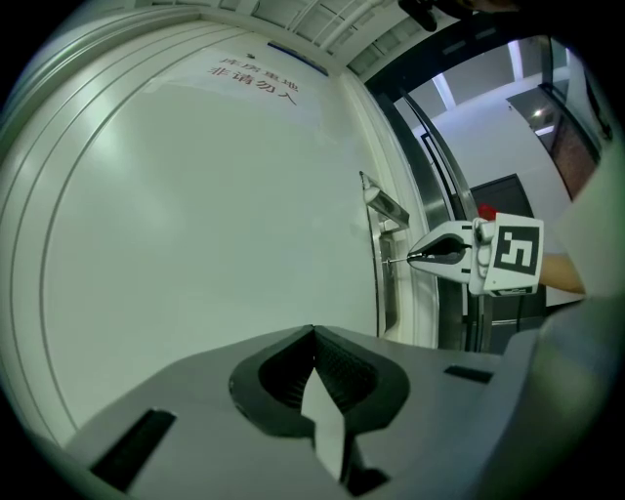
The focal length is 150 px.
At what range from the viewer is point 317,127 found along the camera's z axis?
248 millimetres

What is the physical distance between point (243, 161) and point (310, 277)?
0.159 m

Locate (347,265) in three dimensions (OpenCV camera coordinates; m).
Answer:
(0.048, 0.021, 0.210)

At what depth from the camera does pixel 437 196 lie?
475 millimetres

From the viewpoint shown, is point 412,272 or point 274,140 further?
point 412,272

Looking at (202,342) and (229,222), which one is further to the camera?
(229,222)

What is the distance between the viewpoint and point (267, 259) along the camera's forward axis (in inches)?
5.72

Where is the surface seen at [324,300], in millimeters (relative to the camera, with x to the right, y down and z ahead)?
(13, 61, 175)

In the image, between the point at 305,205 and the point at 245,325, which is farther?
the point at 305,205

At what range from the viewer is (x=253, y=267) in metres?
0.136

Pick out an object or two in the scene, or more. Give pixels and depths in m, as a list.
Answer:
- key (391, 261): 0.268 m
- lock plate (383, 287): 0.242 m

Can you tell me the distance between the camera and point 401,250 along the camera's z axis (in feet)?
0.969

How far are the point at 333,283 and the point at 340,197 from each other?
14.0 centimetres

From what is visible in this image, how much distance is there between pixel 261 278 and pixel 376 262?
198 mm

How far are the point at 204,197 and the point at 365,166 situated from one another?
34.4cm

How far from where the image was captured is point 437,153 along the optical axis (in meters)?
1.088

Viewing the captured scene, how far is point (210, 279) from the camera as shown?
0.365 feet

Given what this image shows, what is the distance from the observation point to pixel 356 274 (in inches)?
8.59
